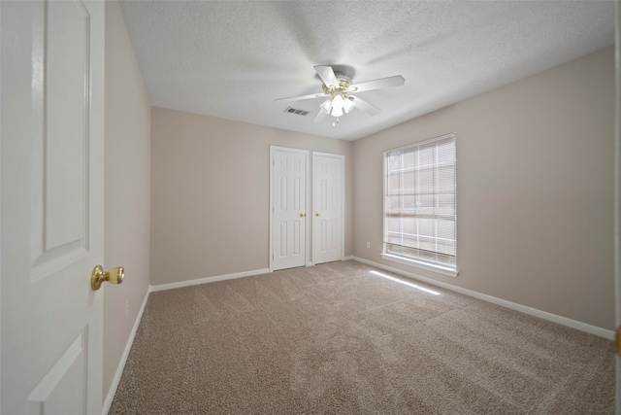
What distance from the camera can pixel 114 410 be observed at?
1.32 meters

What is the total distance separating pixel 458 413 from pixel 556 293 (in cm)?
190

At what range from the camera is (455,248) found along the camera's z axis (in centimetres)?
311

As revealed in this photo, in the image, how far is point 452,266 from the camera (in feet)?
10.4

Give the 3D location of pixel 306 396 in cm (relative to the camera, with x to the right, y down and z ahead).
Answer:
(-3, 117, 140)

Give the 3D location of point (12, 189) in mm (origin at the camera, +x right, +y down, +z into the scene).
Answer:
(-473, -29, 358)

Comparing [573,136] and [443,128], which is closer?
[573,136]

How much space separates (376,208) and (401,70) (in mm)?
2483

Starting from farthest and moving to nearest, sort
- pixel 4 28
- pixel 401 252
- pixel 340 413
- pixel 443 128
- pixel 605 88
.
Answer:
pixel 401 252 > pixel 443 128 > pixel 605 88 > pixel 340 413 > pixel 4 28

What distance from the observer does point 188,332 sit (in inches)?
81.7

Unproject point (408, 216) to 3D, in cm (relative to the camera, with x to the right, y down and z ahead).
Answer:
(163, 14, 374)

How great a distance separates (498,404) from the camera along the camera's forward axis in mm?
1352

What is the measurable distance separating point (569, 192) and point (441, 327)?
1.79 m

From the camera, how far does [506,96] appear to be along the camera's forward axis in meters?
2.59

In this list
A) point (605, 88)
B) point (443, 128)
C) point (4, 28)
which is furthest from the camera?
point (443, 128)

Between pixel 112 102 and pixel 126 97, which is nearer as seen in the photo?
pixel 112 102

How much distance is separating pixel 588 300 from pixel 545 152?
1.46 meters

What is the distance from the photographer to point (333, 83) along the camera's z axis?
2148 mm

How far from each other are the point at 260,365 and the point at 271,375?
14 centimetres

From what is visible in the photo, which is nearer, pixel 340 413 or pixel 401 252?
pixel 340 413

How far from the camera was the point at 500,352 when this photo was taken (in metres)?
1.82

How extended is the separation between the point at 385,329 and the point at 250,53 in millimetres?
2857

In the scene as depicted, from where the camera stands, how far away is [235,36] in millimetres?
1863
